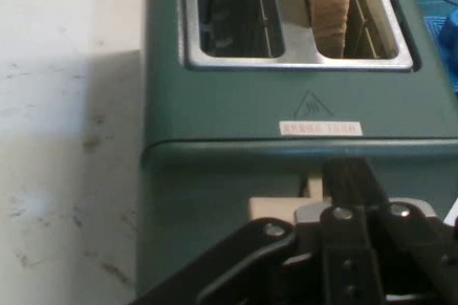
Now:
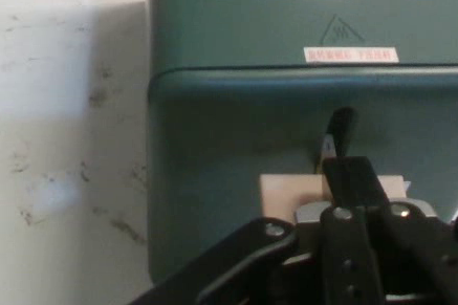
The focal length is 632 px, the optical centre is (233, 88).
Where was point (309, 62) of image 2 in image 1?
[284, 135]
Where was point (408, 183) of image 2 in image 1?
hidden
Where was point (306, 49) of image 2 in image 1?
[281, 123]
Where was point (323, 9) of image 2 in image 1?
[297, 85]
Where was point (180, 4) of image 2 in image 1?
[171, 79]
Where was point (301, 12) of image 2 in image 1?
[278, 87]
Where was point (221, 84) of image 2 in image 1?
[206, 154]
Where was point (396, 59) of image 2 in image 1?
[360, 132]
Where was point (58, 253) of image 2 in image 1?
[51, 294]
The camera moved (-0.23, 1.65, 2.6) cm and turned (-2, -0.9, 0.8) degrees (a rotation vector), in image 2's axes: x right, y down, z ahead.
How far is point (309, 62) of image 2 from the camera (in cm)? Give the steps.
In image 1: (284, 135)
Lens distortion: small
Corrected for the turn = (284, 135) rotated by (2, 0.9, -0.8) degrees = (294, 112)
Shift in y = 112 − 62 = 50 px
Pixels from centre = 112 − 88 = 24 px
Depth = (focal length × move down − pixels from centre × move ahead) ÷ shift = (632 × 1.65 − 24 × 2.6) ÷ 50 = (1042.8 − 62.4) ÷ 50 = 980.4 ÷ 50 = 19.6 cm
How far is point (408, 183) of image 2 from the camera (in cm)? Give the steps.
In image 1: hidden, so can't triangulate
Depth by eye ≈ 24.3 cm
